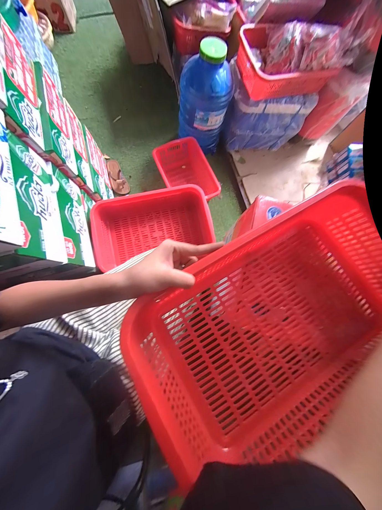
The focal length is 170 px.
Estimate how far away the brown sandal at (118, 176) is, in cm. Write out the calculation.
Edges: (108, 158), (124, 195)
True size ≈ 24.5 cm
Size in pixels = √((124 − 108)² + (195 − 158)²) = 40 px
Depth = focal length × true size / size in pixels = 170 × 24.5 / 40 = 104.1 cm
